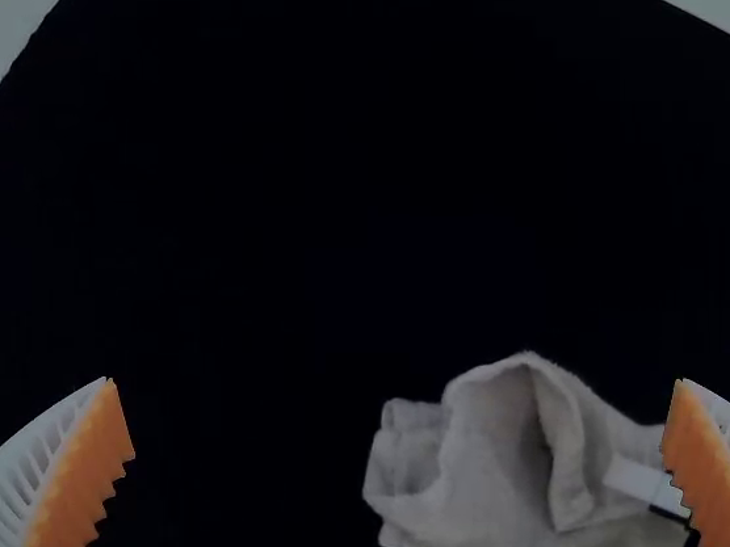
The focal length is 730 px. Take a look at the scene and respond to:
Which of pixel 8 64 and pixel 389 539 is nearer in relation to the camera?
pixel 389 539

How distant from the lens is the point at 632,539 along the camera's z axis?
1.151ft

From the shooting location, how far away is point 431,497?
32.1cm

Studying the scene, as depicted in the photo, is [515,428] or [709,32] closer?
[515,428]

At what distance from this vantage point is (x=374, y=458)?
0.355 meters

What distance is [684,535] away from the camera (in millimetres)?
352

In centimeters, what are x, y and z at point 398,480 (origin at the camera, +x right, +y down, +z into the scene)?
(1.6, 10.2, 34.6)

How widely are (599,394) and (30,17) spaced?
0.492 m

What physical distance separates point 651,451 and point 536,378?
0.303 ft

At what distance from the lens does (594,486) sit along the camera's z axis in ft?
1.135

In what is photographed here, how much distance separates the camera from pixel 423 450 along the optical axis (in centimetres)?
35.3

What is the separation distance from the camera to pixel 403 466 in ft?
1.145

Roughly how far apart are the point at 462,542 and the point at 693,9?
2.165 ft

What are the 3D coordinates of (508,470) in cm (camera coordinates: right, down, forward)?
(7.0, 9.7, 34.1)

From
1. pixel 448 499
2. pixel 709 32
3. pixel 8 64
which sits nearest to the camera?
pixel 448 499

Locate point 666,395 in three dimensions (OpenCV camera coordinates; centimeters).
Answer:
(19.7, 8.0, 43.5)

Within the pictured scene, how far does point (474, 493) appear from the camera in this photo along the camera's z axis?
1.075 ft

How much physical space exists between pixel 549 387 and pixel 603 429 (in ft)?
0.147

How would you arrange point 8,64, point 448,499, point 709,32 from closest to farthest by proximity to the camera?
point 448,499 < point 8,64 < point 709,32

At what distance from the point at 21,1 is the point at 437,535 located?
1.600 feet

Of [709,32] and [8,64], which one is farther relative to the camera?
[709,32]

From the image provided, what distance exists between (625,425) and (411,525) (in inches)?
5.16

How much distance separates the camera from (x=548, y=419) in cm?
34.8
